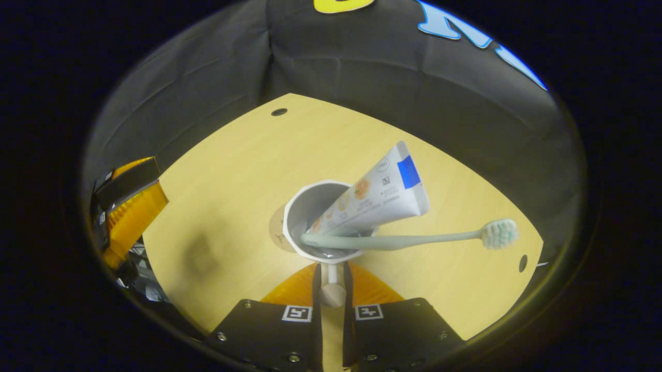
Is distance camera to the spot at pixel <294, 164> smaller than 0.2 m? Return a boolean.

false

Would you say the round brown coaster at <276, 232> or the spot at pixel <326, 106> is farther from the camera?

the spot at pixel <326, 106>

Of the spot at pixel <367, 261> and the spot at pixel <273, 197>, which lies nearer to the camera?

The spot at pixel <367, 261>.

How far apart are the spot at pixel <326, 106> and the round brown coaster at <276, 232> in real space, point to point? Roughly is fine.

0.46 m

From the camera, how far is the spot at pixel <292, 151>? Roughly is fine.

Its depth is about 0.35 m.

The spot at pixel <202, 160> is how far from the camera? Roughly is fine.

About 0.38 m.

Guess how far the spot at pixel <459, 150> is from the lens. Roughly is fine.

The spot at pixel <459, 150> sits about 0.34 m away.

